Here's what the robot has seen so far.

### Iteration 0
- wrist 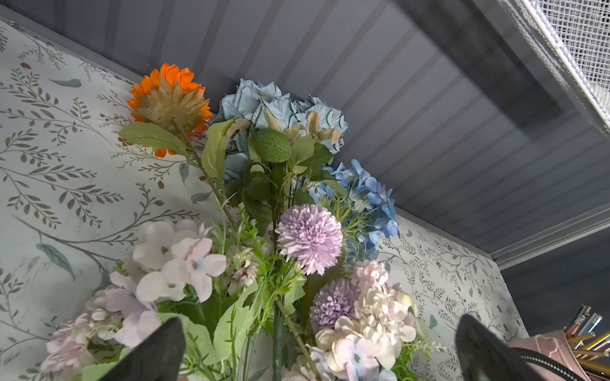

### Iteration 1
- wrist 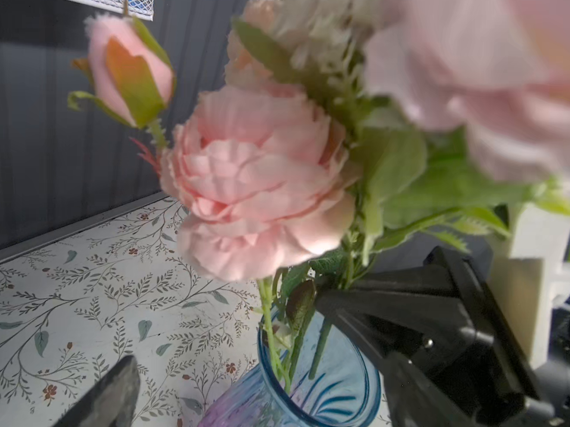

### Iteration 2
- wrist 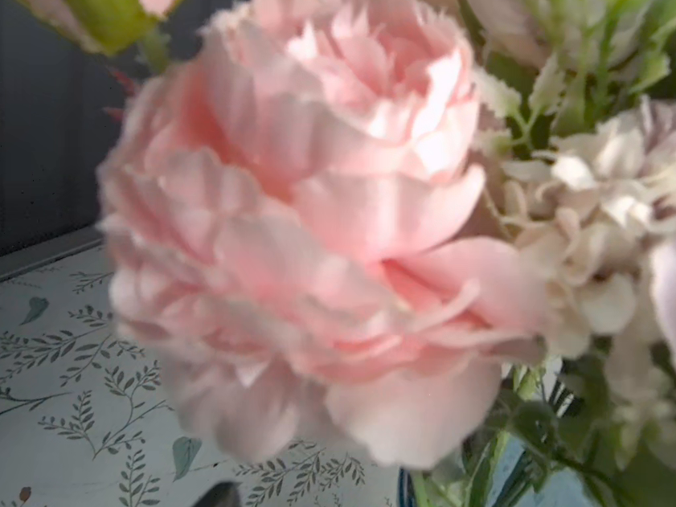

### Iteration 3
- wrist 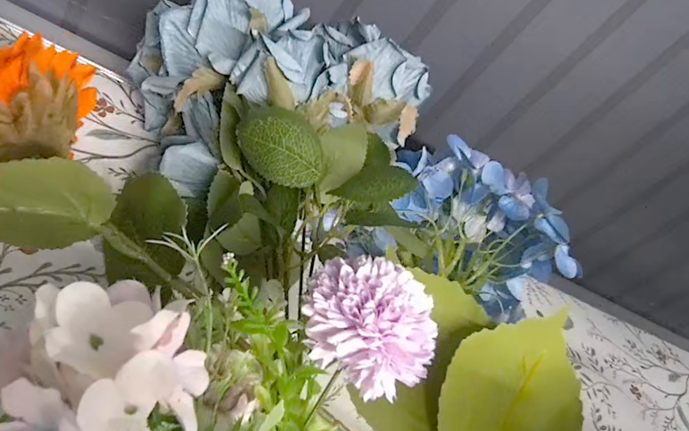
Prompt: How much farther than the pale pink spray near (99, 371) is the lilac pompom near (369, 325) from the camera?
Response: It's 70 millimeters deeper.

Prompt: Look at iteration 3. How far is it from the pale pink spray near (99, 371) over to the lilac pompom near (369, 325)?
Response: ~114 millimeters

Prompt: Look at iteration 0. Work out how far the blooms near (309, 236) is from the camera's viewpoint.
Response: 248 millimeters from the camera.

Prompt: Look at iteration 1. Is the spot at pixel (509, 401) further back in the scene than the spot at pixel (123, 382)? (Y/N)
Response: Y.

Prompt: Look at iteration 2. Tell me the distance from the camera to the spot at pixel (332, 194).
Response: 67 millimeters from the camera.

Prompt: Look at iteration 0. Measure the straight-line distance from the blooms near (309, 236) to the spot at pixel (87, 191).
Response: They're about 232 millimeters apart.

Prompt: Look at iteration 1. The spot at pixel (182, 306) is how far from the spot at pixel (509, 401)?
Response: Around 412 millimeters.

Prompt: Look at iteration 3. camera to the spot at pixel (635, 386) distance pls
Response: Roughly 605 millimeters from the viewpoint.

